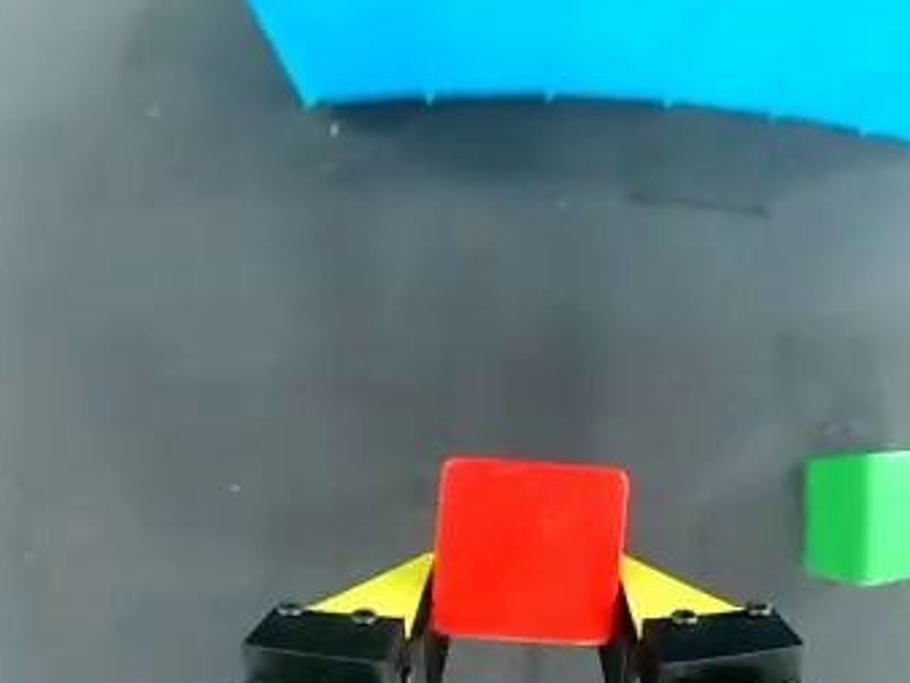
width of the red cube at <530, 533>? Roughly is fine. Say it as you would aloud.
Thirty-two millimetres
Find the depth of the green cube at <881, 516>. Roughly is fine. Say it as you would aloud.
One hundred three millimetres
